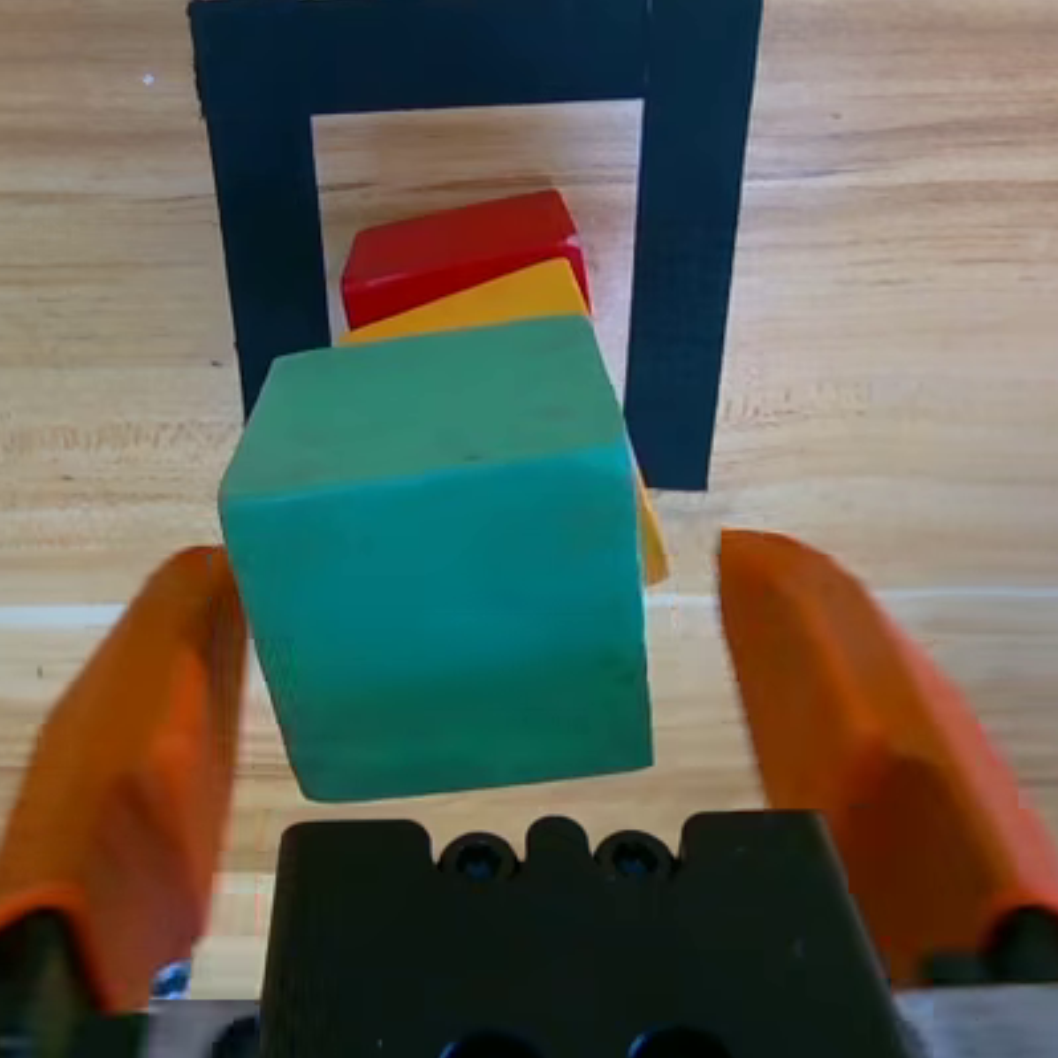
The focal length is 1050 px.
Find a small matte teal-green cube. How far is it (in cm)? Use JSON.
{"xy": [441, 555], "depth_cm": 10.9}
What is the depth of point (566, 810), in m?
0.280
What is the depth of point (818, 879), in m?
0.078
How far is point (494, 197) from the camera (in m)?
0.202
